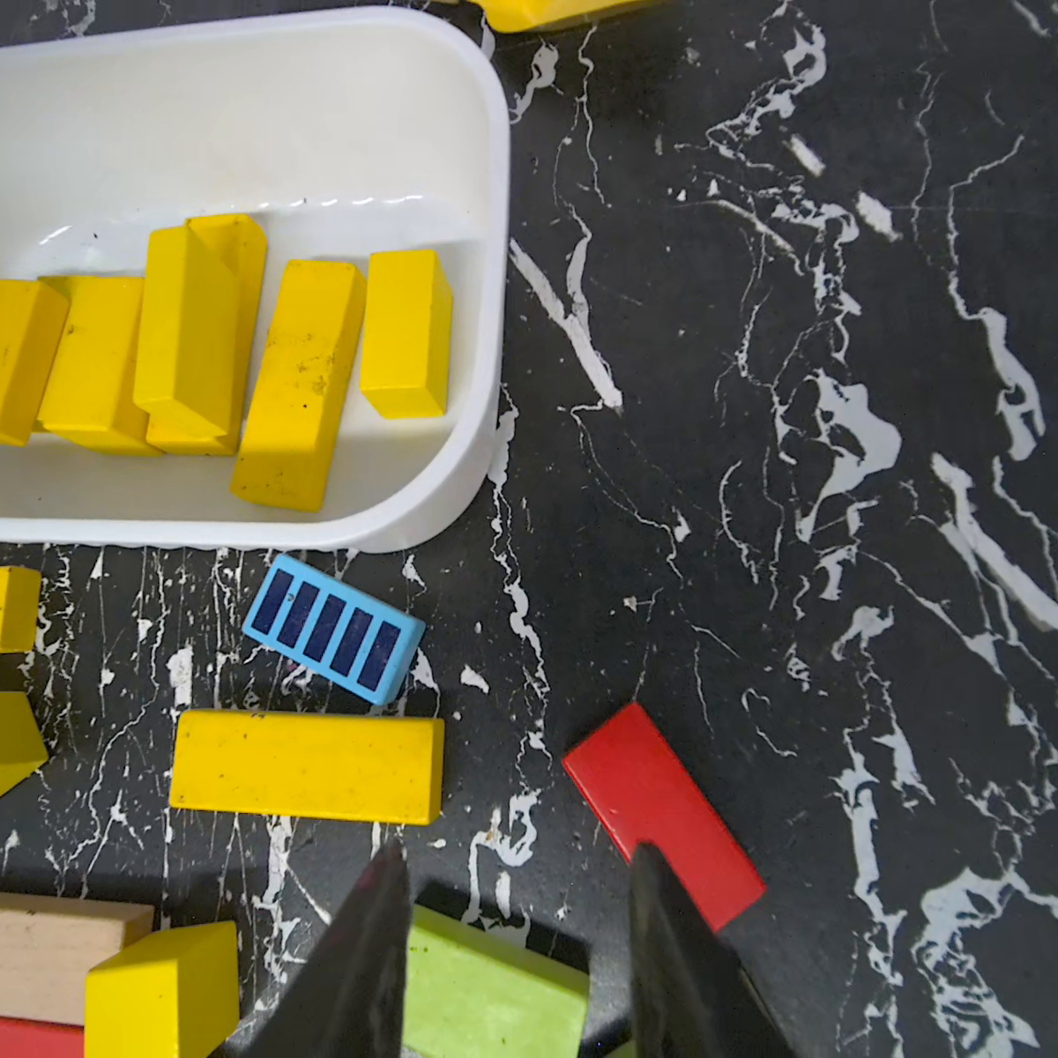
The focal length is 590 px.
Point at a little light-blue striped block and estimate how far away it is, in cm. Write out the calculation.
Location: (334, 629)
Edge pixels: (258, 594), (408, 667)
Apparent size = √((408 − 258)² + (667 − 594)²) = 167 px
Real size ≈ 5.9 cm
Distance = focal length × real size / apparent size = 590 × 5.9 / 167 = 20.8 cm
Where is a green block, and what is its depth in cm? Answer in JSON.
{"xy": [491, 994], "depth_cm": 17.3}
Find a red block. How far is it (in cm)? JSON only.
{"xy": [660, 810], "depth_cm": 17.7}
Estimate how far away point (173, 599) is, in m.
0.228
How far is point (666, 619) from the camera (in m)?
0.202
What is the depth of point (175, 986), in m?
0.173
